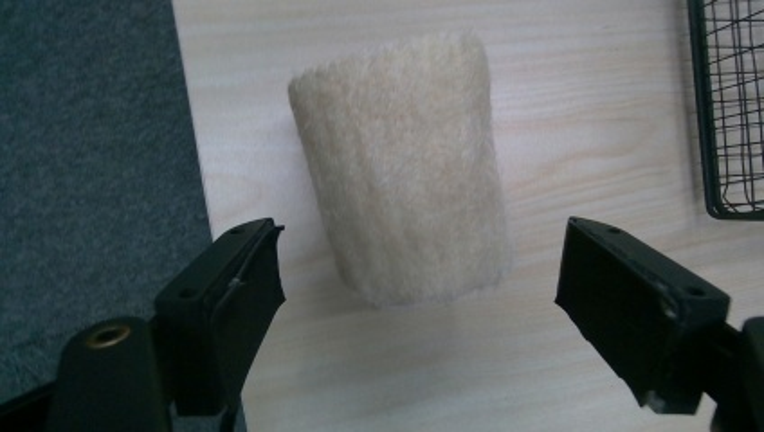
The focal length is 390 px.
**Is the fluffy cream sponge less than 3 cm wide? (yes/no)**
No.

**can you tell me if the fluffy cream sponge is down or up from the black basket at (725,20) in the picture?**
down

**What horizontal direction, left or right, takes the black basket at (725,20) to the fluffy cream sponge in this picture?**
left

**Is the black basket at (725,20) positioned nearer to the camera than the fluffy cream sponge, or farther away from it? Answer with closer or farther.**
farther

